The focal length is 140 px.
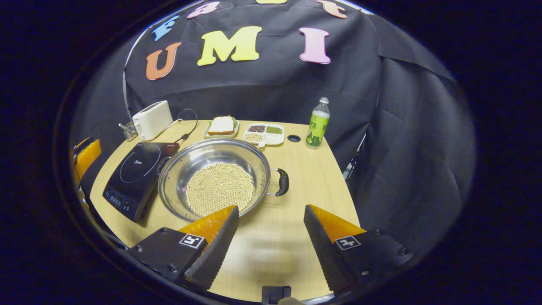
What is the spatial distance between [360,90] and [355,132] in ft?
1.079

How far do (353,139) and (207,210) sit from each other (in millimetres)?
956

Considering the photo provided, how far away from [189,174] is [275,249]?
31.5cm

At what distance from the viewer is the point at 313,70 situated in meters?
0.570

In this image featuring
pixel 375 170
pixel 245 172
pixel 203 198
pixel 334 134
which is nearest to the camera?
pixel 203 198

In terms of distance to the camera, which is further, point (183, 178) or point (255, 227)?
point (183, 178)

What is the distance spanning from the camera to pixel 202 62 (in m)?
0.515

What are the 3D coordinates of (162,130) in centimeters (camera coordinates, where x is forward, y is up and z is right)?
(55.4, 15.9, -60.0)

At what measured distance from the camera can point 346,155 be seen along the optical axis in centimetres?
93.5

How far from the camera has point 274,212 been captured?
0.295 meters

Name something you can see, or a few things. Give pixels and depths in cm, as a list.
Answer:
- worktop (313,178): 38.7 cm

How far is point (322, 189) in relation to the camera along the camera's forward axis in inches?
13.86

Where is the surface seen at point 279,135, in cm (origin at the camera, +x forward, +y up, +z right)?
(54.6, 9.5, 2.7)

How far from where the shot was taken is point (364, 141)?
0.780m

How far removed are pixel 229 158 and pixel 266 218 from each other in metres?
0.224

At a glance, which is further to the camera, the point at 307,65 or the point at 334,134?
the point at 334,134

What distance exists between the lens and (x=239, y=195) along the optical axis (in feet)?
1.070

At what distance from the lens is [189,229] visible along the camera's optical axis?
8.0cm
